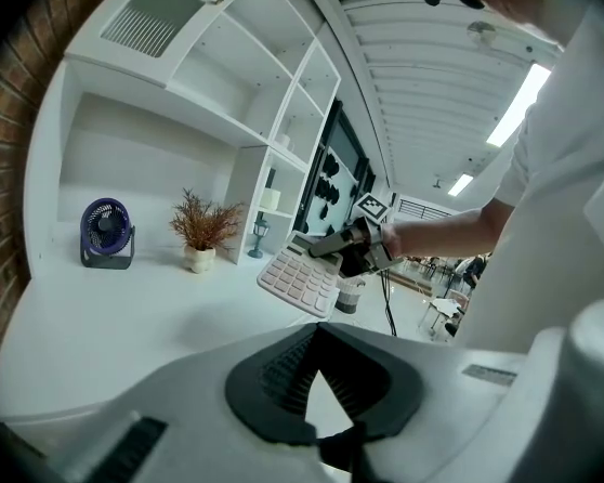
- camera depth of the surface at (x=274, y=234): 932 mm.
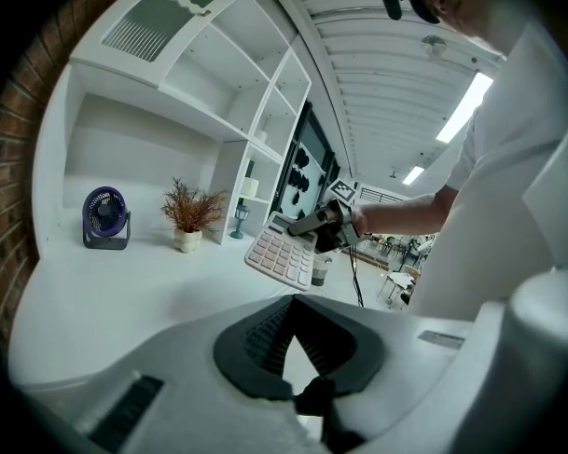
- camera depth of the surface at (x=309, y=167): 2540 mm.
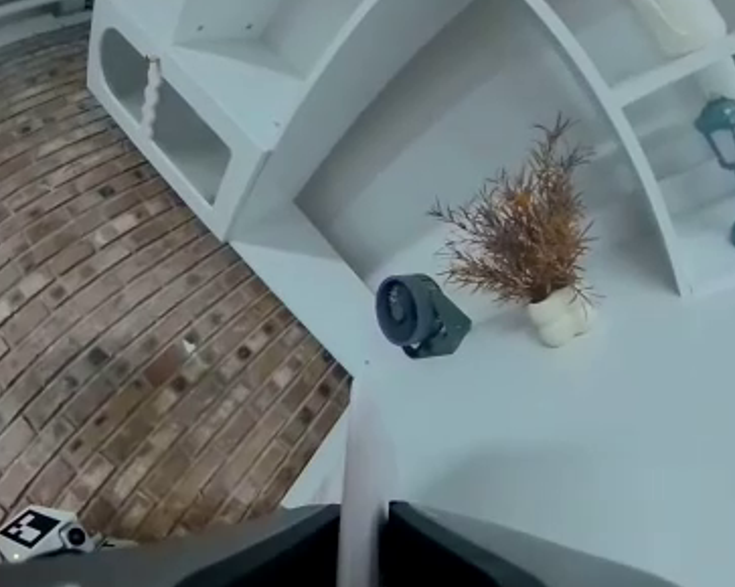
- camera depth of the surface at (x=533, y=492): 244 mm.
